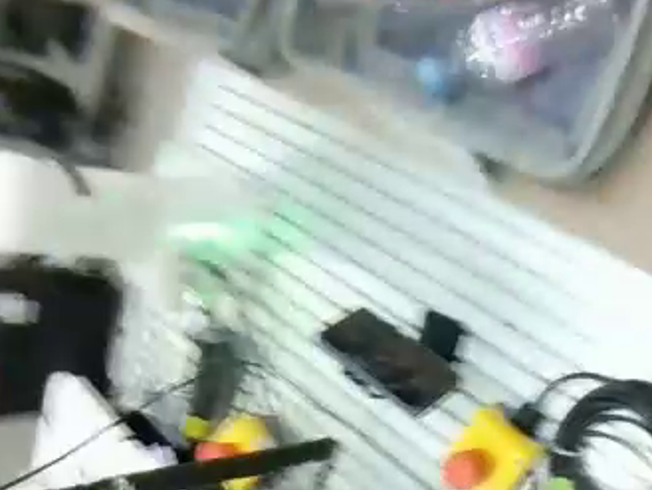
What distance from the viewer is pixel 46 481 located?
1.118 m

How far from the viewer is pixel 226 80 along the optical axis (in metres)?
0.996

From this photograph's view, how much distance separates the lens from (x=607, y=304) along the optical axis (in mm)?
637

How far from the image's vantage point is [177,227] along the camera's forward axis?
0.916m

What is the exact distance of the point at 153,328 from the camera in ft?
3.460

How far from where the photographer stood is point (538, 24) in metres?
0.536

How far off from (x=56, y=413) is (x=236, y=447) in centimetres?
39.9

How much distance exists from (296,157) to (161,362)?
1.232 ft

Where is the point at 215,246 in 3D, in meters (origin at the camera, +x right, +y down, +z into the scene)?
(-0.147, 0.002, 0.947)

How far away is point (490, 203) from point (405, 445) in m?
0.283

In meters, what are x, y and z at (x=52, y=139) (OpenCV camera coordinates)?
(-0.991, -0.396, 2.479)

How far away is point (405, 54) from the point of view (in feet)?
2.032

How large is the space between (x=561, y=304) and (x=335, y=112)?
284 millimetres

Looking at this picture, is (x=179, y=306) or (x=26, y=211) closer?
(x=26, y=211)

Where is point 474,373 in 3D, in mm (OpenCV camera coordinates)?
(156, 133, 731)

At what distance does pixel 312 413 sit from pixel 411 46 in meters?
0.468

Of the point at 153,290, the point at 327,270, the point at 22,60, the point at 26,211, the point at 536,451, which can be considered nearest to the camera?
the point at 536,451

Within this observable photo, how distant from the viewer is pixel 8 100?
8.104 ft

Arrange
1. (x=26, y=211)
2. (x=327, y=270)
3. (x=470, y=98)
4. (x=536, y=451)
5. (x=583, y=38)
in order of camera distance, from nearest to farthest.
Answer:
(x=583, y=38) → (x=470, y=98) → (x=536, y=451) → (x=26, y=211) → (x=327, y=270)

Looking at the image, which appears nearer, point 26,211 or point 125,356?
point 26,211

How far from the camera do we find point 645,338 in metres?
0.610

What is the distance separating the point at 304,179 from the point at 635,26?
53.7 cm

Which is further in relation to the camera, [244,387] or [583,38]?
[244,387]
